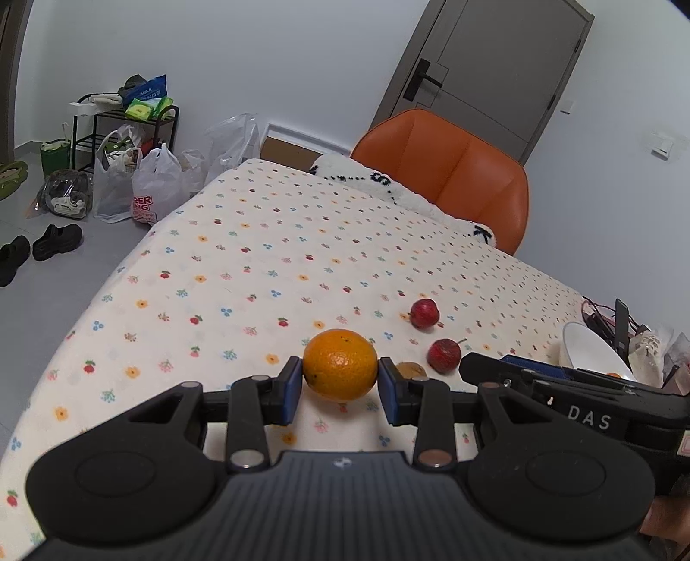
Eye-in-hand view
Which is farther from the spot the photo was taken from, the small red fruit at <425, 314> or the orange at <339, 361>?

The small red fruit is further away.

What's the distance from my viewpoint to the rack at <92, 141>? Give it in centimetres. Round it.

The rack at <92, 141> sits about 134 cm away.

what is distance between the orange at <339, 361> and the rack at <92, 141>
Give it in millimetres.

About 2138 mm, straight-line.

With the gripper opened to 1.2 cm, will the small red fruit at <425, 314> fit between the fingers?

No.

